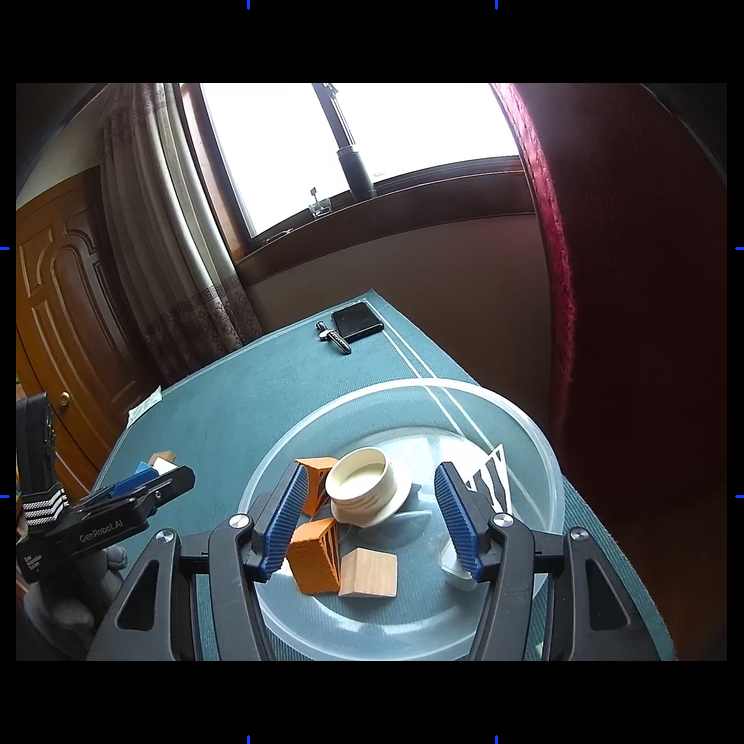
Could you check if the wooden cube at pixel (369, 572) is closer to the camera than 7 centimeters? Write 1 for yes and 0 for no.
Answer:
0
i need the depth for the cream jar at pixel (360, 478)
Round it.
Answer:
20 centimeters
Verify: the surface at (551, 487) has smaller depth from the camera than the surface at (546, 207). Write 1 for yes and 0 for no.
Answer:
1
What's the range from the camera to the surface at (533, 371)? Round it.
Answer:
71 centimeters
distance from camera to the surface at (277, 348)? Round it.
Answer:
53 centimeters
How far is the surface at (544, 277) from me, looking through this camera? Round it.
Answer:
54 centimeters
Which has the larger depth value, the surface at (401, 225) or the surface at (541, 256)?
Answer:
The surface at (401, 225)
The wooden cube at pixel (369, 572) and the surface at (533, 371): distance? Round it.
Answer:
76 centimeters
